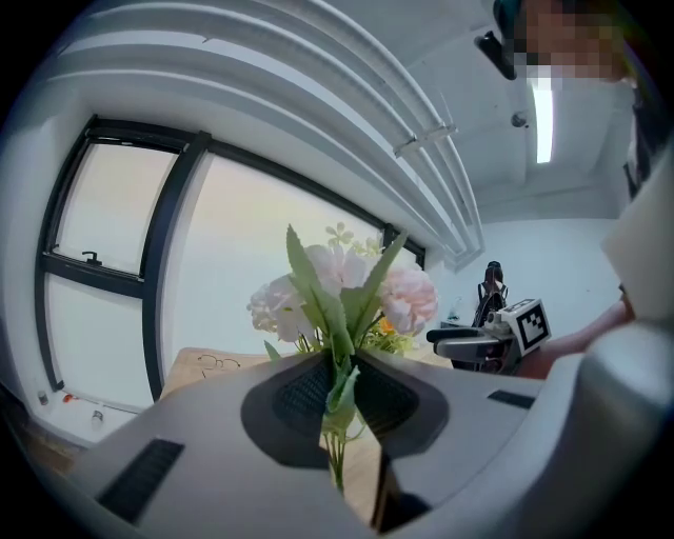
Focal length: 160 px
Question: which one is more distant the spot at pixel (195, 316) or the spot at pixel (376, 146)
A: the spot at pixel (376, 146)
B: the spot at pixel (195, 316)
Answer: A: the spot at pixel (376, 146)

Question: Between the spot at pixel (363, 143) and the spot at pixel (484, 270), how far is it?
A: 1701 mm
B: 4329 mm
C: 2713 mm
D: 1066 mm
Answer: C: 2713 mm

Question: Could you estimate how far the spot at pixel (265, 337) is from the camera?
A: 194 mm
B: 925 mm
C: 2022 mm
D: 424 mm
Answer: B: 925 mm

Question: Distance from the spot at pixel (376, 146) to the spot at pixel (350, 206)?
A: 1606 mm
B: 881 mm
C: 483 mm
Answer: C: 483 mm

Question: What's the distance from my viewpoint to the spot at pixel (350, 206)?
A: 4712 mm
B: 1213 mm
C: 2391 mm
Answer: B: 1213 mm

